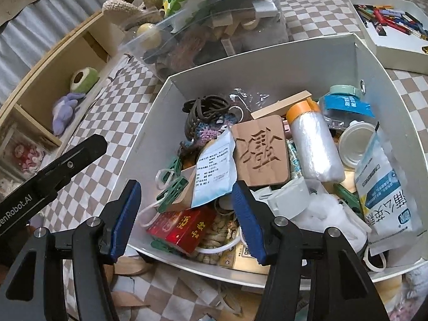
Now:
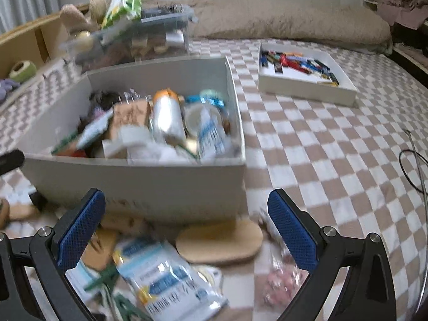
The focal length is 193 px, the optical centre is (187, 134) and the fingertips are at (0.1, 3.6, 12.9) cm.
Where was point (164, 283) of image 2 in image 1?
out of view
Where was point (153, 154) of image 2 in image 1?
[316, 216]
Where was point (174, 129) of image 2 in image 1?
[335, 170]
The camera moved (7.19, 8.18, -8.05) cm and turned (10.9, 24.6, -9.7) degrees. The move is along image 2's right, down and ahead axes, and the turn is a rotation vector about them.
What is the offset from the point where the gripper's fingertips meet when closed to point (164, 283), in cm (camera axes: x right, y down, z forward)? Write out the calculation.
Same point in image 1: out of view, so can't triangulate
Depth by eye ≈ 14.2 cm
Right of the camera ≈ -2.2 cm
Down from the camera ≈ 14.1 cm
Offset = (right, down, depth) - fingertips = (-2.2, 14.1, 14.2) - (0.1, 3.6, 12.9) = (-2.3, 10.5, 1.3) cm
Between the fingers? no
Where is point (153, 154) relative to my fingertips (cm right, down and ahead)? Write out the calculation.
Same point in image 1: (316, 216)
Lens distortion: too large to triangulate
Depth by eye ≈ 21.2 cm
Right of the camera = (x - centre x) × depth / focal length = (153 - 187) × 21.2 / 193 = -3.7 cm
Down from the camera = (y - centre y) × depth / focal length = (154 - 134) × 21.2 / 193 = 2.2 cm
Offset = (right, down, depth) - fingertips = (-3.7, 2.2, 21.2) - (0.1, 3.6, 12.9) = (-3.8, -1.4, 8.3) cm
Between the fingers? no
